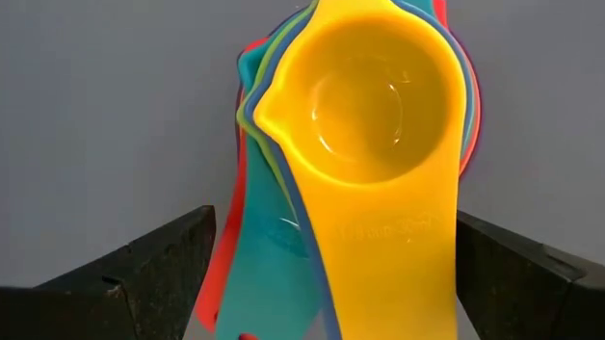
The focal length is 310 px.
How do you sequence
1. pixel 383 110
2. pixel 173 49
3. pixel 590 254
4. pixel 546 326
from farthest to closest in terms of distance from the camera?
pixel 173 49 > pixel 590 254 > pixel 383 110 > pixel 546 326

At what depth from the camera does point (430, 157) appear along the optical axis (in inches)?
3.17

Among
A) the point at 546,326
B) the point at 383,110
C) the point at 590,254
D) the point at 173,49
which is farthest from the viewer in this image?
the point at 173,49

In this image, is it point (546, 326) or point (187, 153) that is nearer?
point (546, 326)

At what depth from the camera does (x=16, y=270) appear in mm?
181

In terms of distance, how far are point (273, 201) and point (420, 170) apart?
0.148 ft

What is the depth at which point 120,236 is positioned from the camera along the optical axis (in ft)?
0.556

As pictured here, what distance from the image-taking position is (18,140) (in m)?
0.187

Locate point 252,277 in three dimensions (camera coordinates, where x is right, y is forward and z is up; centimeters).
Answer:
(-1.7, 10.7, -3.7)

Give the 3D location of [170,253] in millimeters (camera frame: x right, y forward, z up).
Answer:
(-32, 76, -20)

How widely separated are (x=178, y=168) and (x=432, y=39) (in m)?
0.134

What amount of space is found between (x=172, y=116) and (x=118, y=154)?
39mm

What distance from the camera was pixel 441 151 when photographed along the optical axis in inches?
3.16

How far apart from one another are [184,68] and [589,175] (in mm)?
195

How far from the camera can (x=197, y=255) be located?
0.300 ft

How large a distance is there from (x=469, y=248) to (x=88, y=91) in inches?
8.04

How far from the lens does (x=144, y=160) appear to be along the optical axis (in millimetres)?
170

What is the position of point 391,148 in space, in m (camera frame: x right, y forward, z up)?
(0.026, 0.091, 0.006)

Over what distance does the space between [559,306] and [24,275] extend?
0.799ft

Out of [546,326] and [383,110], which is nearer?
[546,326]

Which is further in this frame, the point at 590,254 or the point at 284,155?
the point at 590,254

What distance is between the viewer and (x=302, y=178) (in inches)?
3.20

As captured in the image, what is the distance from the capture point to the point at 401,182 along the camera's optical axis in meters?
0.081
